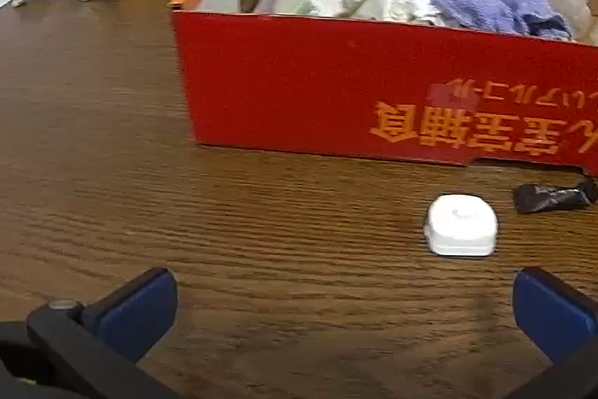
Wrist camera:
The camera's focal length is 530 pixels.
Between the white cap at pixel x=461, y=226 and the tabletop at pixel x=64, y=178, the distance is 185 mm.
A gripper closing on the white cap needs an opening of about 29 mm.
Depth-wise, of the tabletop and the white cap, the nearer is the white cap.
